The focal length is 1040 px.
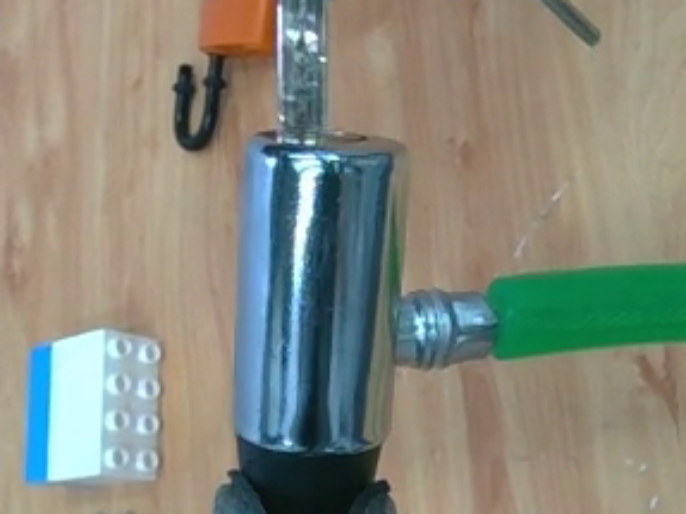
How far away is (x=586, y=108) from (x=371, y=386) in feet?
0.80

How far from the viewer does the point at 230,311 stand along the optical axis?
1.447ft

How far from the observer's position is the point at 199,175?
1.556ft

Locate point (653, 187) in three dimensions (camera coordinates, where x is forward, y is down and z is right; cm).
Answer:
(32.4, -2.0, 9.5)

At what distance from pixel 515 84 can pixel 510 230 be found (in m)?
0.05

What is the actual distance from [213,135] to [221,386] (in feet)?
0.38

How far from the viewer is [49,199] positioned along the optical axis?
557 mm

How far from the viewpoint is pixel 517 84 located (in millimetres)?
368

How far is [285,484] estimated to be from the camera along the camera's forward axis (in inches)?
4.92

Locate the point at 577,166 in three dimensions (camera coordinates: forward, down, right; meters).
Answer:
(0.345, -0.029, 0.076)

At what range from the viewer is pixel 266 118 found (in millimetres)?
452

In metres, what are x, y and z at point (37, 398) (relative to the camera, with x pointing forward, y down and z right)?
(0.468, 0.065, -0.140)

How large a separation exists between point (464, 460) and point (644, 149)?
11.6 cm

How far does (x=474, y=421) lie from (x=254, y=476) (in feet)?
0.75

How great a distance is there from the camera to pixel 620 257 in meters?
0.33

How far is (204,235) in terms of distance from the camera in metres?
0.46

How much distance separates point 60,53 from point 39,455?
233mm

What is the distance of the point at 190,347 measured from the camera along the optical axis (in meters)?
0.45
